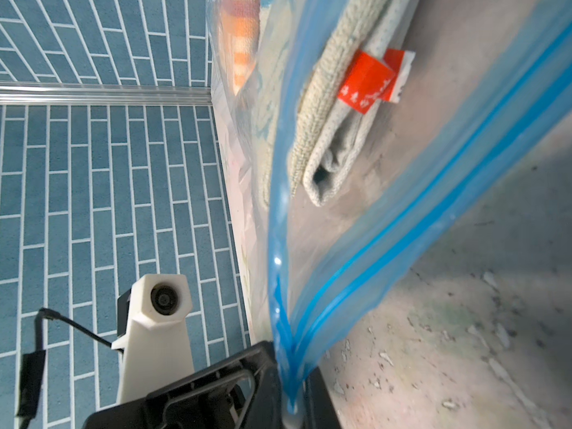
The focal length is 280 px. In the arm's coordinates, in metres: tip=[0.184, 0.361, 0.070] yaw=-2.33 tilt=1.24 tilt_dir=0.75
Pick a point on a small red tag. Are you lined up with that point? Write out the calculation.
Small red tag: pixel (369, 79)
Where the gripper would land if lowered straight down: (427, 331)
Gap right in the image: about -0.021 m
Gap up in the image: about 0.088 m
Image right, in the arm's axes = (cos(yaw), sin(yaw)) = (cos(-2.33), sin(-2.33)) = (-0.688, -0.725)
Image up, in the arm's axes = (-sin(yaw), cos(yaw)) = (0.725, -0.688)
Move = gap right * image right + gap up * image up = -0.021 * (-0.688, -0.725) + 0.088 * (0.725, -0.688) = (0.078, -0.045) m
Target = tip + move = (0.184, 0.361) + (0.078, -0.045) = (0.262, 0.316) m
Length of the move = sqrt(0.078^2 + (-0.045)^2) = 0.090 m
Lined up (within 0.02 m)? 0.090 >= 0.02, so no
